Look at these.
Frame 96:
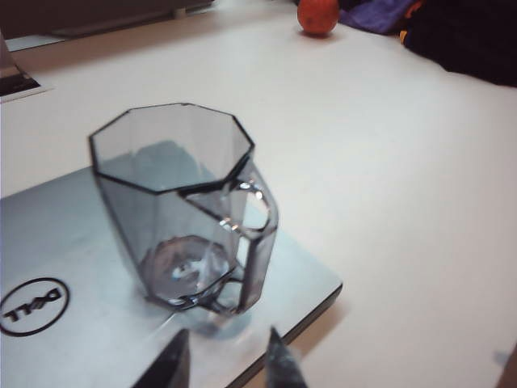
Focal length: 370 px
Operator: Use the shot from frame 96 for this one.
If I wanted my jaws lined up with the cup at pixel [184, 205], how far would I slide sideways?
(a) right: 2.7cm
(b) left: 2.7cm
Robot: (b) left: 2.7cm
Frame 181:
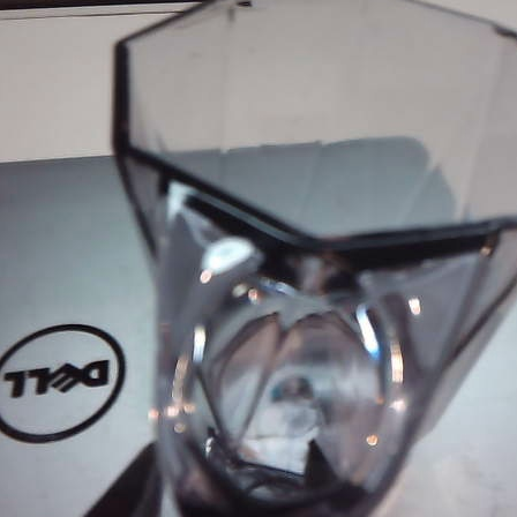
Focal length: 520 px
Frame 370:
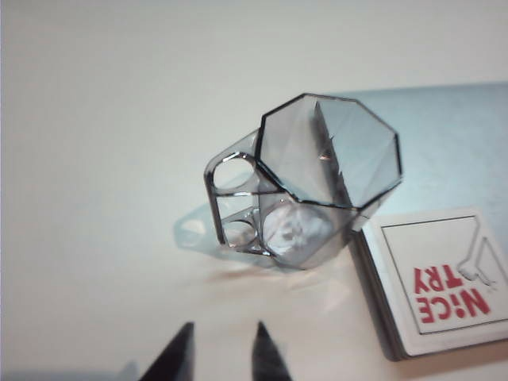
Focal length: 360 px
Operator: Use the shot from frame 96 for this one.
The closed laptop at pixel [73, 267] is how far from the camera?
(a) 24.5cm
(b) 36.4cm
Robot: (a) 24.5cm
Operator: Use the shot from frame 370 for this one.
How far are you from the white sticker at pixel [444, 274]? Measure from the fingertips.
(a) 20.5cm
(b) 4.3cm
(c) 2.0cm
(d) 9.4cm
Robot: (a) 20.5cm
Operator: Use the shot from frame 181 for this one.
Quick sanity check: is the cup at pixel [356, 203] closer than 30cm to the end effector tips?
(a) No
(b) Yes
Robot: (b) Yes
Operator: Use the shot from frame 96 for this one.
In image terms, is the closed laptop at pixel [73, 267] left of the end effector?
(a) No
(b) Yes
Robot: (b) Yes
